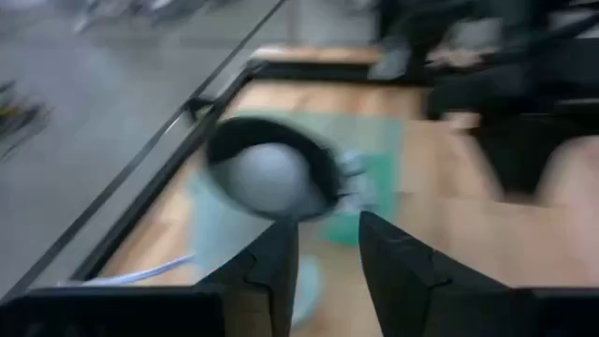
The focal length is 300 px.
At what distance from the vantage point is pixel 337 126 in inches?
19.24

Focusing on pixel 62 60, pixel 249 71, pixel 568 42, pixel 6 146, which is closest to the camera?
pixel 568 42

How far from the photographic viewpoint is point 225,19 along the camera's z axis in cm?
325.5

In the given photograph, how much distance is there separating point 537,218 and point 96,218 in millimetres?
1750

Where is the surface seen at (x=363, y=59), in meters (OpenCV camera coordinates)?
(0.134, -0.243, 0.657)

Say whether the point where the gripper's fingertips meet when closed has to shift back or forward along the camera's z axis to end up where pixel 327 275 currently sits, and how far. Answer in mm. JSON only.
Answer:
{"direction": "forward", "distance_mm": 231}

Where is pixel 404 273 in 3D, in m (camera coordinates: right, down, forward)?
(0.023, 0.023, 0.069)

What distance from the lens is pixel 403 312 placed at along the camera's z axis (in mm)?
70

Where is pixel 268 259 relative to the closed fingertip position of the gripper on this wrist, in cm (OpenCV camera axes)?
(-1.8, 0.1, -4.1)

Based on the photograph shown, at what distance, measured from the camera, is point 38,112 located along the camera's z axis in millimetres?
2275

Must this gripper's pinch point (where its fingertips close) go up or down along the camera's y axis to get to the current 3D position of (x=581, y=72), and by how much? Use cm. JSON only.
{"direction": "up", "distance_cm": 9.2}

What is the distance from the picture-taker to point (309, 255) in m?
0.359

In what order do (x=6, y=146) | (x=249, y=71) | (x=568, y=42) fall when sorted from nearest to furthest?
(x=568, y=42), (x=249, y=71), (x=6, y=146)

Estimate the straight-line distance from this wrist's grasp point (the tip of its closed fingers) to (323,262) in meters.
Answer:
0.258

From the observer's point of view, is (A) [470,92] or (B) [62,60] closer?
(A) [470,92]

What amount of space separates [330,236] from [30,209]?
1.946 metres

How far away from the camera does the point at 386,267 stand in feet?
0.260

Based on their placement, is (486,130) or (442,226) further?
(442,226)

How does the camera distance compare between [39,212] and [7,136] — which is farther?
[7,136]

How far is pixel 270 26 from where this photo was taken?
2845 millimetres

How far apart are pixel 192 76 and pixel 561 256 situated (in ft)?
8.552

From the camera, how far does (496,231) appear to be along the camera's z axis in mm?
359

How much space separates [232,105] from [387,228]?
55.1cm

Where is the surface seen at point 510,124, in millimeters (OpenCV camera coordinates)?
(161, -37, 232)

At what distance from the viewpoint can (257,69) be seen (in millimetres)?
666

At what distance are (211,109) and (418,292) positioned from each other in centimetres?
56.3

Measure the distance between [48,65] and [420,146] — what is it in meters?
3.599
